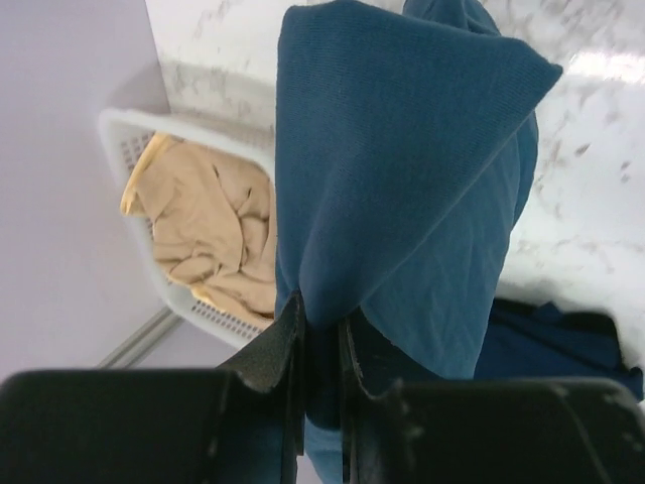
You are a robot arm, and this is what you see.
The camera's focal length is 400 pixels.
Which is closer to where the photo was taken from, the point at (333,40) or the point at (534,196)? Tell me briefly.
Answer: The point at (333,40), it seems.
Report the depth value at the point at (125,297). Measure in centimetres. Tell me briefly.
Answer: The point at (125,297) sits about 58.1 cm away.
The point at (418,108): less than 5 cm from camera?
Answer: No
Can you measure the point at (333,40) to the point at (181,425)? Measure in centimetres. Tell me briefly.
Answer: It comes to 10.4 cm.
